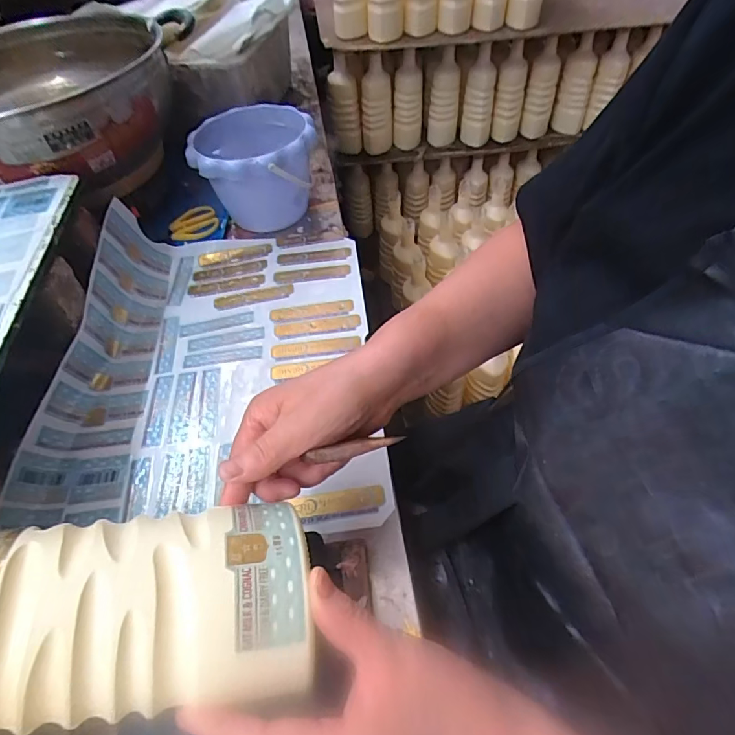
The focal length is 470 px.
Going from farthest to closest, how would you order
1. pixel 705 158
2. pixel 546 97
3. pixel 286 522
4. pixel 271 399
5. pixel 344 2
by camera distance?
pixel 546 97 > pixel 344 2 > pixel 271 399 > pixel 286 522 > pixel 705 158

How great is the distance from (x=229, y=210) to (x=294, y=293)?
164 millimetres

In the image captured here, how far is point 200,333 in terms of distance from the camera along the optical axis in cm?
52.4

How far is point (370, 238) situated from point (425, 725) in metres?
1.415

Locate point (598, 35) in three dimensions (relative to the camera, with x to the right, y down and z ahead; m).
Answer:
(0.542, -0.780, 1.110)

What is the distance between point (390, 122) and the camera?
1265mm

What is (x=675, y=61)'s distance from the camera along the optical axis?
21.6 cm

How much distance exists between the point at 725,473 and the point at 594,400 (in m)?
0.062

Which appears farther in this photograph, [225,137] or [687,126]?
[225,137]

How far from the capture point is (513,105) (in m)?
1.236

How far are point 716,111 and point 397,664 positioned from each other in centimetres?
28.2

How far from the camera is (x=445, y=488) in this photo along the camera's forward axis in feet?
1.299

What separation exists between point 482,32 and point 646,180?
1084 millimetres

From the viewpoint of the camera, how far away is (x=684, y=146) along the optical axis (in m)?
0.206

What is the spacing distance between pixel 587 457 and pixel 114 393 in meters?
0.439

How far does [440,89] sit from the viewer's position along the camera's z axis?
117.5cm

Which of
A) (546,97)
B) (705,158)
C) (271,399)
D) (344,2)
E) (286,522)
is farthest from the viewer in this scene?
(546,97)

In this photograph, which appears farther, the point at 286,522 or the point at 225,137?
the point at 225,137

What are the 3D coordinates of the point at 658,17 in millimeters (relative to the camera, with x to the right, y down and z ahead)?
(709, -853, 1151)

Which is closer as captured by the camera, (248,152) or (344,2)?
(248,152)

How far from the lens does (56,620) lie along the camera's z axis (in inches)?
8.01

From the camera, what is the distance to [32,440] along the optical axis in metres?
0.419

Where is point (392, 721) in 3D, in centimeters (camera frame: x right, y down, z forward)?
(1.1, 15.6, 20.8)
